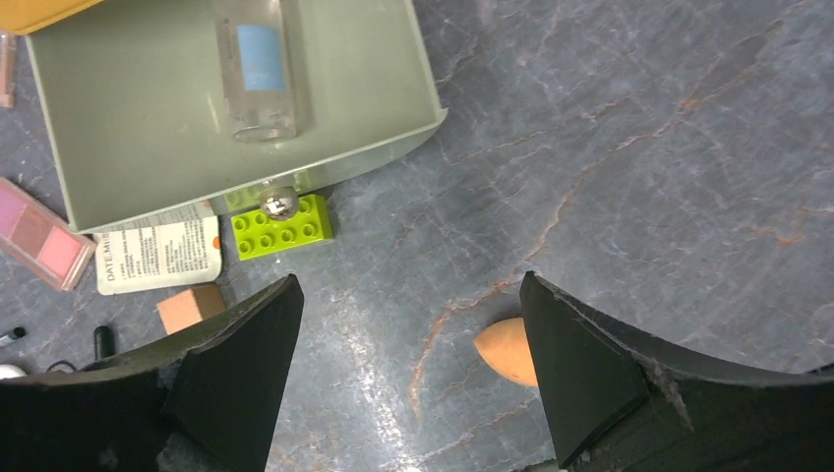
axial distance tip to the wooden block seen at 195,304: 6 centimetres
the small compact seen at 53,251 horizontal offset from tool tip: Left: 28 centimetres
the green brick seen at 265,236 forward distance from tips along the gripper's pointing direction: 10 centimetres
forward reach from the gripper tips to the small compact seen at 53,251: 12 centimetres
